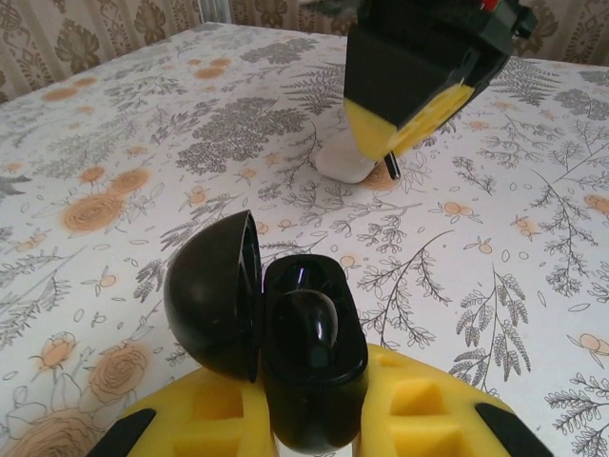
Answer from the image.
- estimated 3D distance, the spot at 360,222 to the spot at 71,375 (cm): 18.9
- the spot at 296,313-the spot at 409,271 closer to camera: spot at 296,313
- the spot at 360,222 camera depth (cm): 26.0
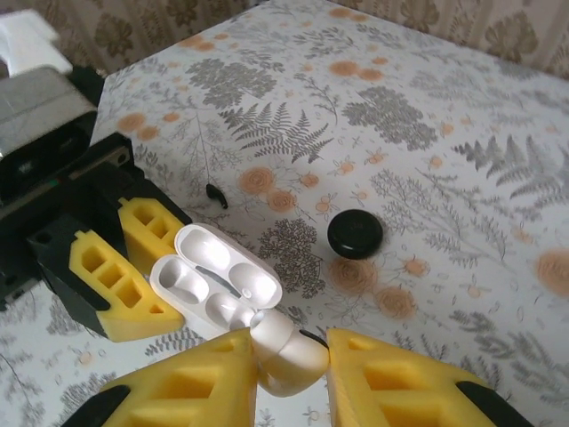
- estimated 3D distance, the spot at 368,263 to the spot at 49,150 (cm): 24.7
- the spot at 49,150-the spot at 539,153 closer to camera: spot at 49,150
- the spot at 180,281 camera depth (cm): 17.3
